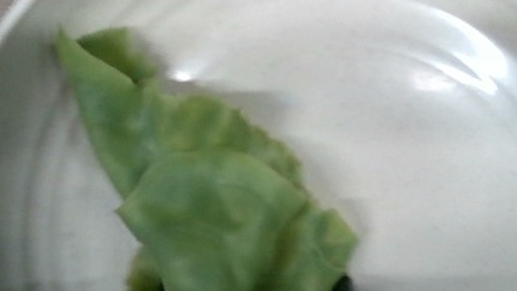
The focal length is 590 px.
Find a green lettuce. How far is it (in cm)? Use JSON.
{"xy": [247, 256], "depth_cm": 12.9}
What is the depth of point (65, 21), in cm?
14.5
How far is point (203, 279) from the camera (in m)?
0.126
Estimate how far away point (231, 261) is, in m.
0.128
